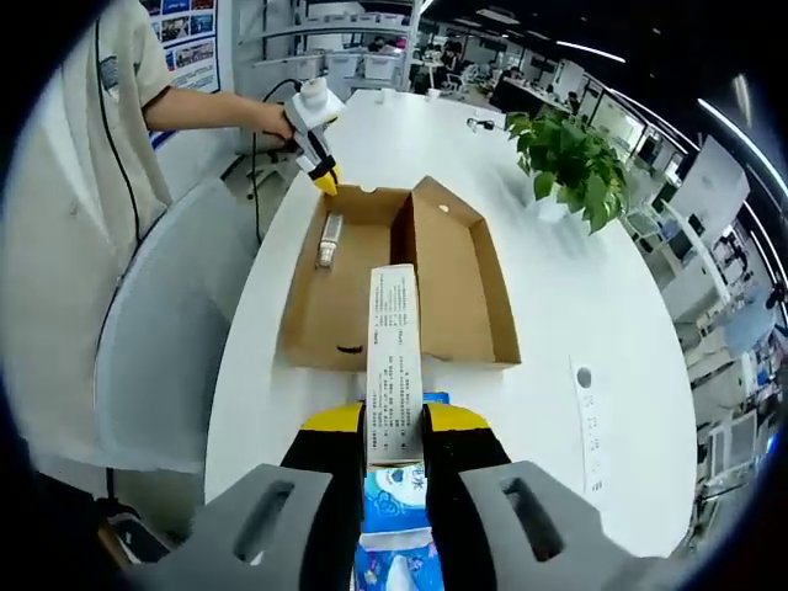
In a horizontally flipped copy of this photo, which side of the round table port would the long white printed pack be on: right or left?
Right.

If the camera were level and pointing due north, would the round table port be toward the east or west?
East.

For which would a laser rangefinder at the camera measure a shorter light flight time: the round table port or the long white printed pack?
The long white printed pack.

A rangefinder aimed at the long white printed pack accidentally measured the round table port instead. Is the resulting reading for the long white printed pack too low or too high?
Too high.

